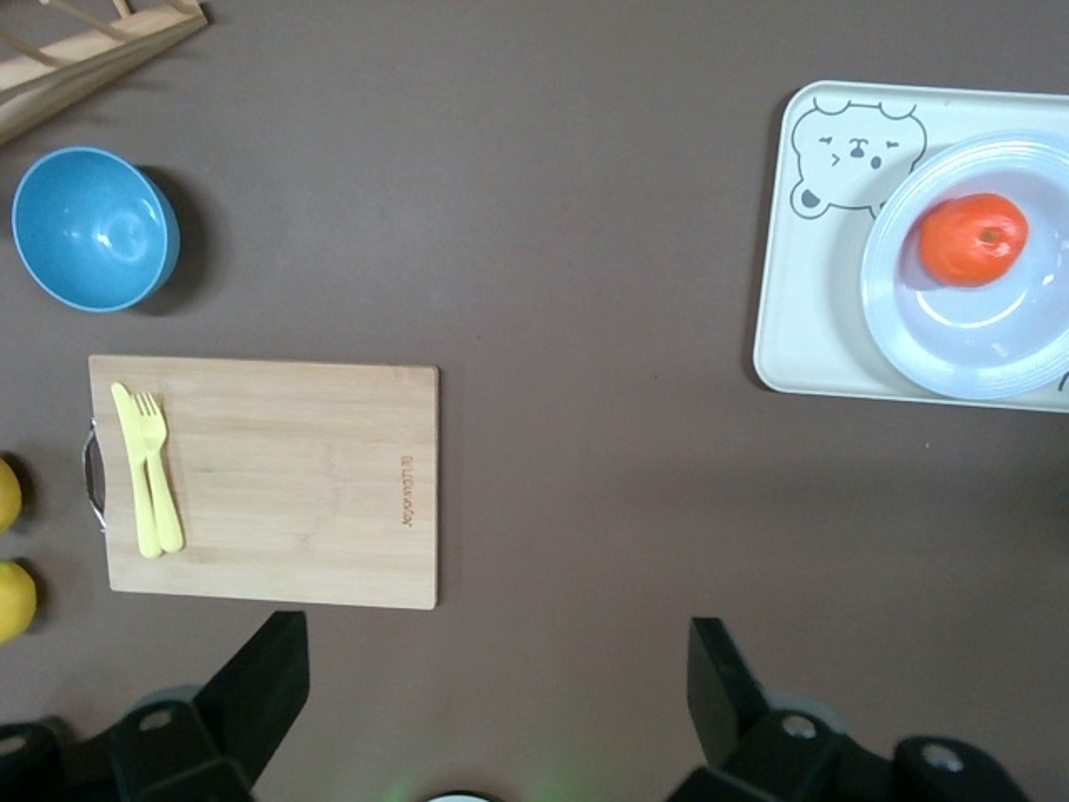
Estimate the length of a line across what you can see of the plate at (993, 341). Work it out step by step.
Physical size ~ 22.4 cm
Edges: (965, 141), (965, 398)
Size in pixels = 398 - 141 = 257 px
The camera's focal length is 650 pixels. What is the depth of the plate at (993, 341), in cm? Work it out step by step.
Distance from the camera = focal length * physical size / size in pixels = 650 * 22.4 / 257 = 56.7 cm
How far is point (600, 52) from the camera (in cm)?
55.3
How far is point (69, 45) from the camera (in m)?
0.530
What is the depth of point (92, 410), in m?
0.626
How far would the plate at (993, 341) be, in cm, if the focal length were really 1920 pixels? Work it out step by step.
Distance from the camera = focal length * physical size / size in pixels = 1920 * 22.4 / 257 = 167.3 cm
